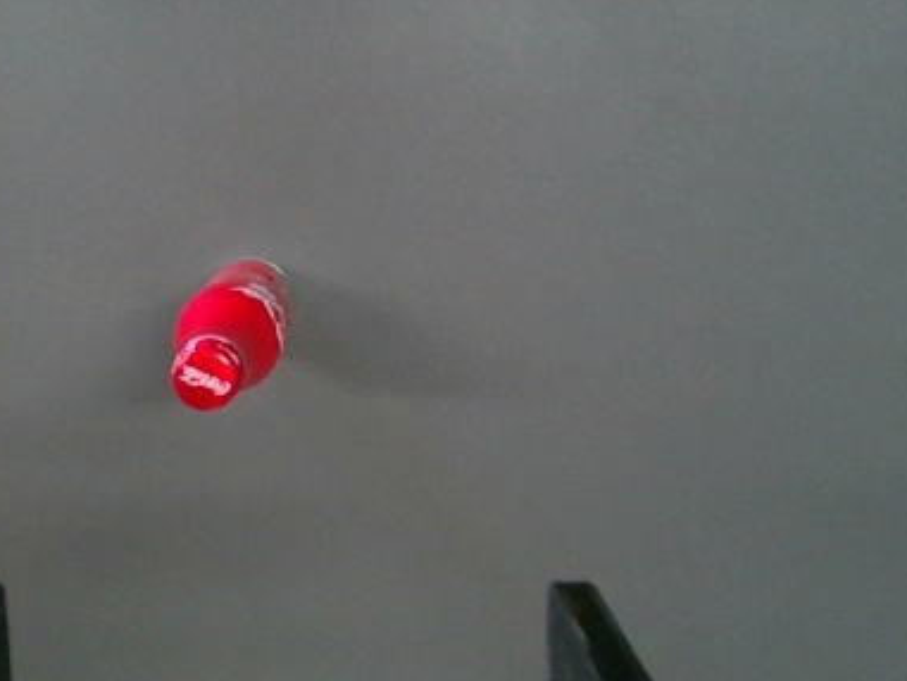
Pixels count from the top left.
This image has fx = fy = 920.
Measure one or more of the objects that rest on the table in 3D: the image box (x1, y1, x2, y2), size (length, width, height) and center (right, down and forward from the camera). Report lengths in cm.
- red bottle: [171, 260, 290, 412]; [4.7, 4.5, 16.6]; [-10.5, -1.2, 44.6] cm

